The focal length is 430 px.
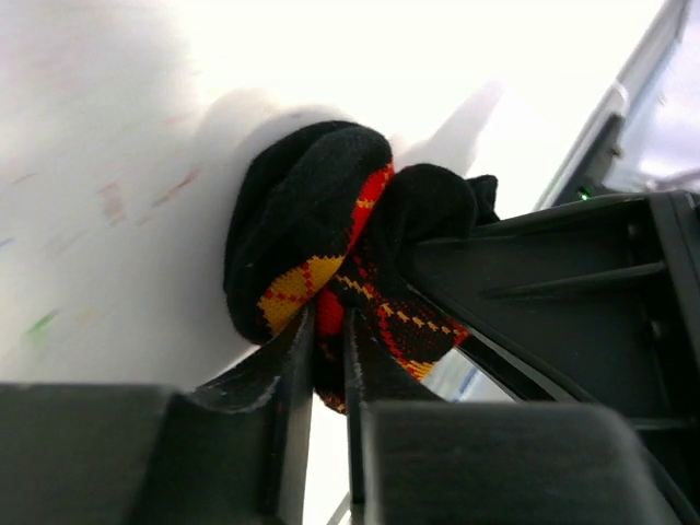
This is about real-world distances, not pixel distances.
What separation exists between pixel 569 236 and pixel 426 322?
5.3cm

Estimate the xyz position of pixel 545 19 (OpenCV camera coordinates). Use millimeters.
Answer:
(101, -126, 217)

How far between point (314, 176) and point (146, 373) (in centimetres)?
7.1

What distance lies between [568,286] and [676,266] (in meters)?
0.026

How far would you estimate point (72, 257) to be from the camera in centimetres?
9.1

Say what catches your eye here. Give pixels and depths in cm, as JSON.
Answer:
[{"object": "black-orange argyle sock", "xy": [307, 209], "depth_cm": 12.0}]

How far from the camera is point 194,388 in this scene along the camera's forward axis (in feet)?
0.433

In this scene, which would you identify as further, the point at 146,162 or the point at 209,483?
the point at 146,162

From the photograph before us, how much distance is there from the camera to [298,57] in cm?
11.5

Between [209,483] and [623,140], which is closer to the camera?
[209,483]

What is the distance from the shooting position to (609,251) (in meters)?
0.129

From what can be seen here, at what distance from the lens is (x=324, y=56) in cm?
12.1

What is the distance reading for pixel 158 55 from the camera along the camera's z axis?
0.292 feet

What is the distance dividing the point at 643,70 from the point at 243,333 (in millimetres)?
480

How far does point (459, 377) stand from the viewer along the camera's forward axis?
329mm

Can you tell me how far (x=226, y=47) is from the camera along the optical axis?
0.099 m

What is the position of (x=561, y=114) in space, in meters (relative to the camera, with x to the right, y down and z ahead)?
(0.145, -0.103, 0.289)

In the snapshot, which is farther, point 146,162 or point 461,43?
point 461,43
